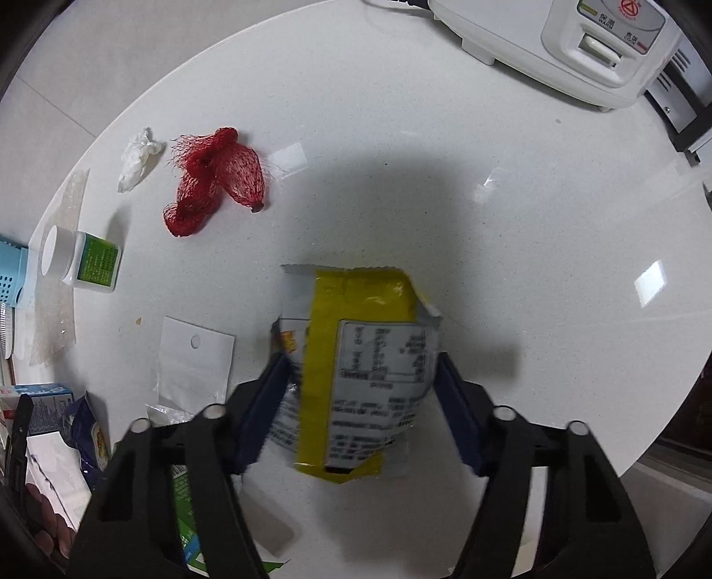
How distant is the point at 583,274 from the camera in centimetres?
12.2

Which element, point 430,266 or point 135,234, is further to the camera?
point 135,234

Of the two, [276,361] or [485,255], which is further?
[485,255]

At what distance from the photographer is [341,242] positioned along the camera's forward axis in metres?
0.138

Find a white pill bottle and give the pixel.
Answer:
[84,263]

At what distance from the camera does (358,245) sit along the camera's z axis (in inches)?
5.39

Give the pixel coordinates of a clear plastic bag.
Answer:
(195, 361)

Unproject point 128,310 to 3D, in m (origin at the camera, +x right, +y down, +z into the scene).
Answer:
(-0.173, 0.015, 0.148)

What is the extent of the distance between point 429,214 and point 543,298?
0.076m

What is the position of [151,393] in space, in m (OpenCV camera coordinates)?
(-0.146, 0.071, 0.137)

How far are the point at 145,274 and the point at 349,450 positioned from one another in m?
0.175

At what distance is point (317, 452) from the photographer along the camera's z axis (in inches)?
3.83

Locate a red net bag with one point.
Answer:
[213,177]

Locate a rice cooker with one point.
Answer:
[574,40]

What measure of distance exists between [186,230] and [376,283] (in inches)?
4.88

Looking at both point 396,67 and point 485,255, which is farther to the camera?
point 396,67

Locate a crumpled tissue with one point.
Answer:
[137, 158]

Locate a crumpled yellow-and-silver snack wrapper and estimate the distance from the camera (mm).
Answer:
(356, 356), 104 mm

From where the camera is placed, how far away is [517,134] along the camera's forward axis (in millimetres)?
138

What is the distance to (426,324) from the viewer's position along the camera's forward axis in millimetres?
107

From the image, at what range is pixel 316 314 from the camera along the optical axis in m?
0.110

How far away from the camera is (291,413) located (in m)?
0.108

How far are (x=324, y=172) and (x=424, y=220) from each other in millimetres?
63
